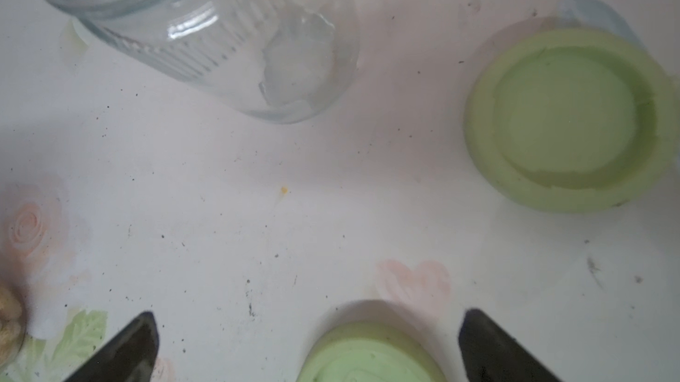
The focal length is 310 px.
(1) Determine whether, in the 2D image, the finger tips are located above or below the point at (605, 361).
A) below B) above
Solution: B
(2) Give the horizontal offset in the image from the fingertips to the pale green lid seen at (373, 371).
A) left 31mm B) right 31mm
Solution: B
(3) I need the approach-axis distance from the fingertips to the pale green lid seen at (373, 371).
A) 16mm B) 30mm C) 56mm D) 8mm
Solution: B
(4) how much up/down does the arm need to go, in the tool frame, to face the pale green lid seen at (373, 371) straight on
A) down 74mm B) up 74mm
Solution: A
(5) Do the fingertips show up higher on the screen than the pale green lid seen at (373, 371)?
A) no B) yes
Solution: B
